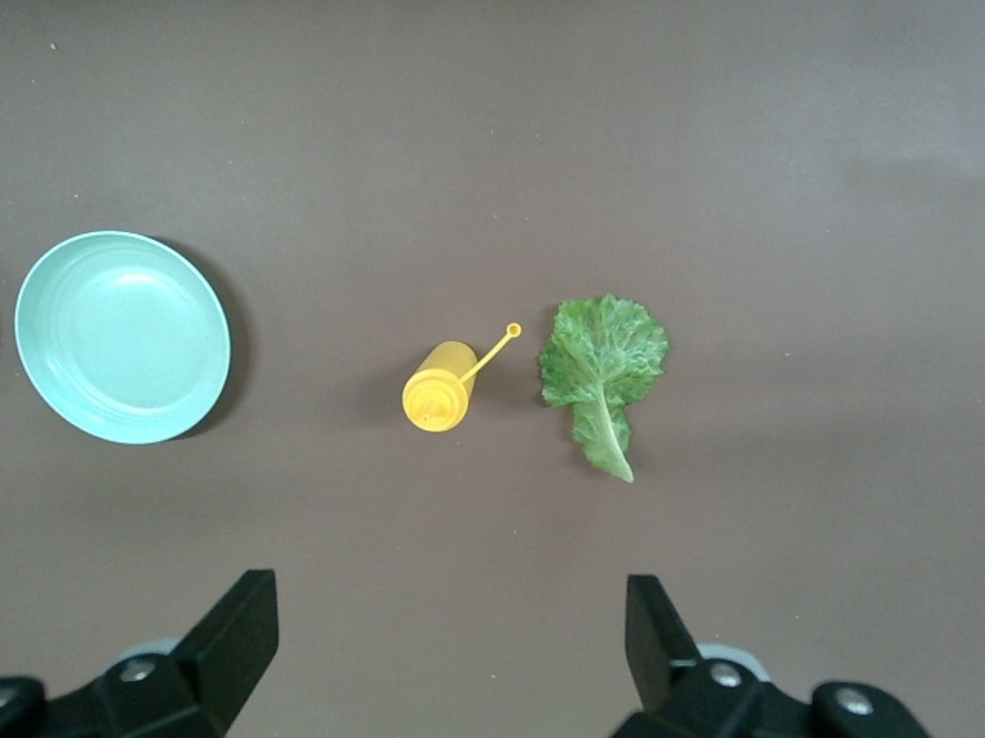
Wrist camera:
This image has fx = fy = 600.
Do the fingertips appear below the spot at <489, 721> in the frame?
no
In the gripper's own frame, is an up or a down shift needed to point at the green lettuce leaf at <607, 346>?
up
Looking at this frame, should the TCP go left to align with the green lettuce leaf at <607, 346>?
no
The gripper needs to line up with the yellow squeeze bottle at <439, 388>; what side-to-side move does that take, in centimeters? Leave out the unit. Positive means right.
-2.7
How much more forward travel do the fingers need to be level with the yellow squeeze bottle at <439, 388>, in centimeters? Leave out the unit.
26.0
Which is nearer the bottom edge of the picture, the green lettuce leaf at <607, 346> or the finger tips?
the finger tips
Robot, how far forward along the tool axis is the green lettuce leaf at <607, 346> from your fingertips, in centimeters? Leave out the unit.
38.9
